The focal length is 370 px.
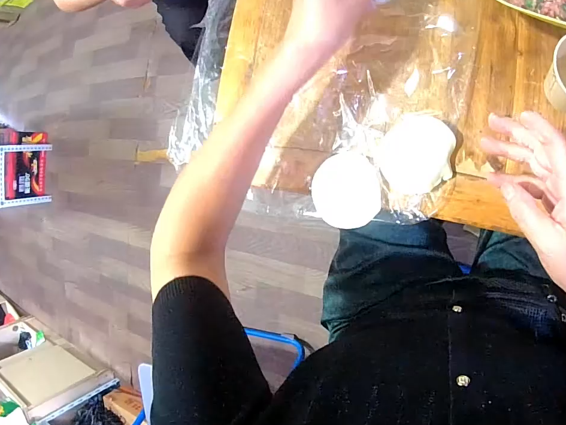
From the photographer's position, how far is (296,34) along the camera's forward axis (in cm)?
30.1

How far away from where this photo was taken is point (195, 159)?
339mm

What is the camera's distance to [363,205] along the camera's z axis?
0.394 meters

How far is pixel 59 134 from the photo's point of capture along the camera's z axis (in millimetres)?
1771

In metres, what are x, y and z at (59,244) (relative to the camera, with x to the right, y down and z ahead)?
(-1.250, 0.137, 1.774)

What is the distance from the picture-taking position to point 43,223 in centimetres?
185.1

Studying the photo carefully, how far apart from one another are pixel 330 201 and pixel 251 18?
0.281 meters

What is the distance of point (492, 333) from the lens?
0.943ft

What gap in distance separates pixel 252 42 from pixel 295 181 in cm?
20.2

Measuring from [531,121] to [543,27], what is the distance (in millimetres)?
202

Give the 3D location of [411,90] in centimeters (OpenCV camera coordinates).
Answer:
(13.6, -13.8, 37.3)

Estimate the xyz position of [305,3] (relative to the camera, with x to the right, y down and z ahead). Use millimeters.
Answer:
(14, -189, 293)

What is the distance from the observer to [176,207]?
332 millimetres

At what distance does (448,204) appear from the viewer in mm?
368

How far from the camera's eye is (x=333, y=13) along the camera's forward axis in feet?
0.957

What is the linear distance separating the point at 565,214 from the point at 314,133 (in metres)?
0.290
